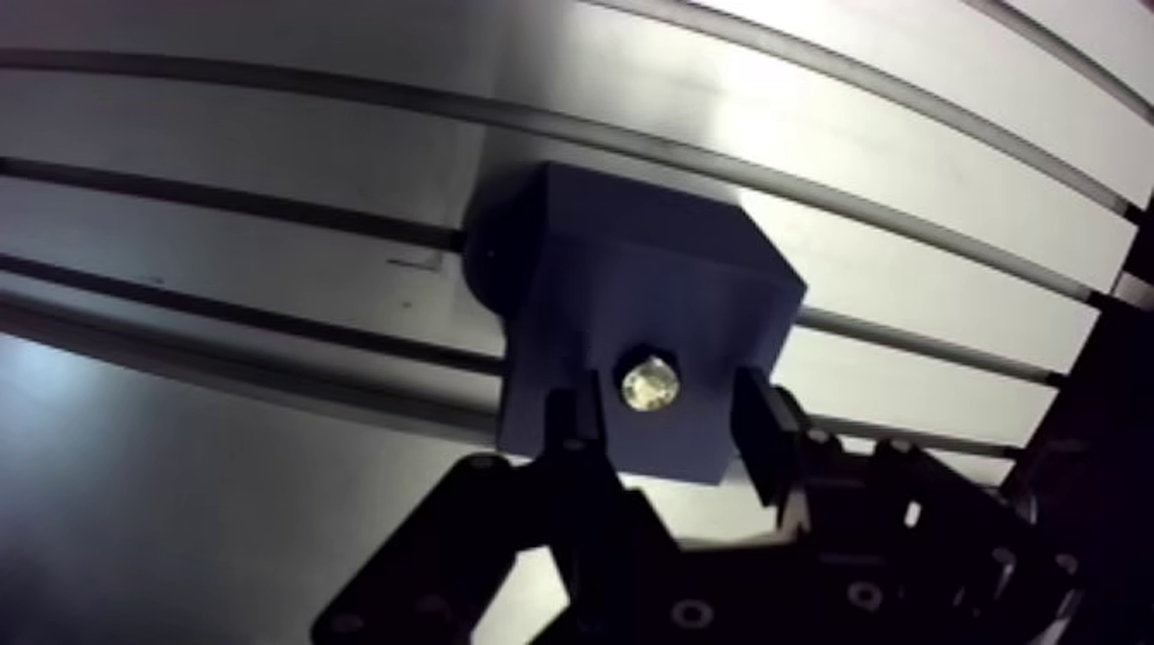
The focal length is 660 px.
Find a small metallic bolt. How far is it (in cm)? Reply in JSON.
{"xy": [651, 383], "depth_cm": 18.1}
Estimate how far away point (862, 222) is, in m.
0.24
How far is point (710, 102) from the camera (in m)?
0.22
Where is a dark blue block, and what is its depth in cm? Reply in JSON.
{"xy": [619, 265], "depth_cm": 16.9}
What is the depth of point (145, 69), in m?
0.21
